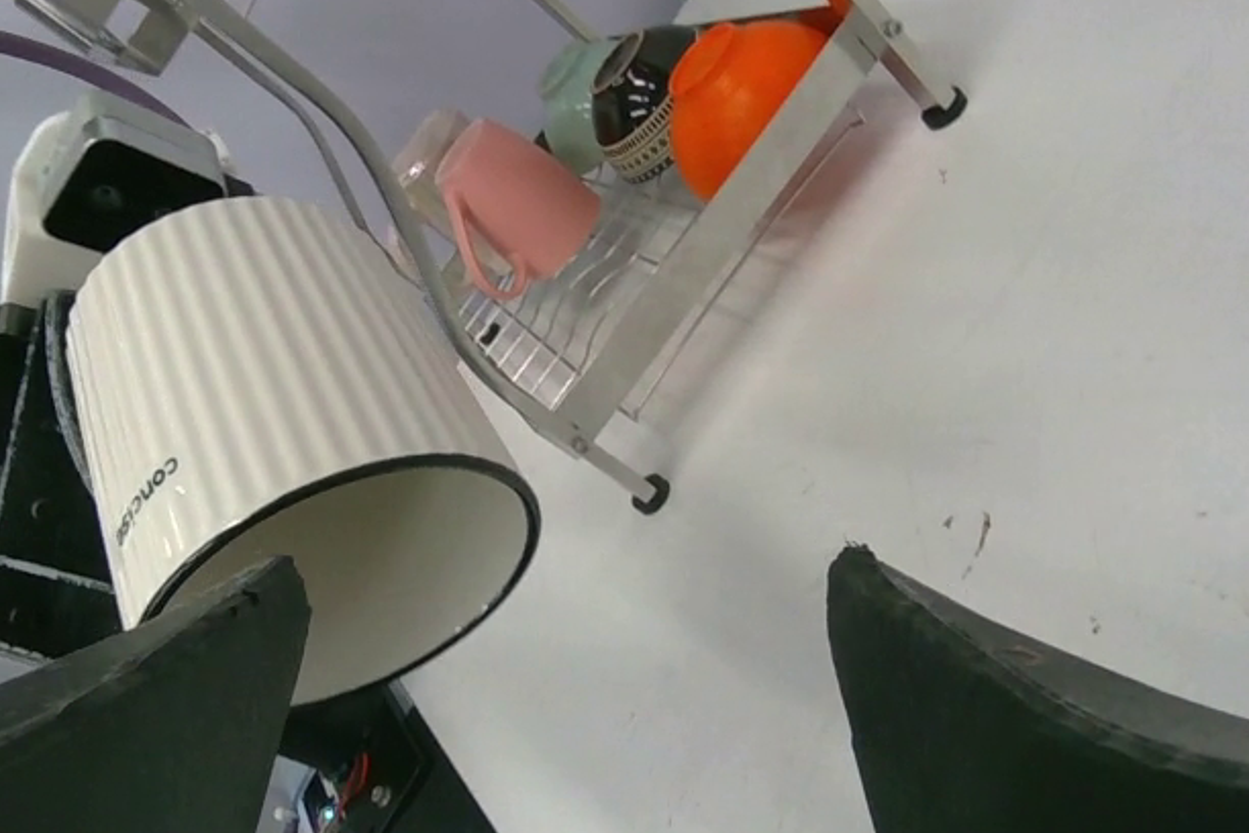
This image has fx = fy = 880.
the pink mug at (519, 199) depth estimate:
62 centimeters.
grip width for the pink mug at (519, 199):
11 centimeters.
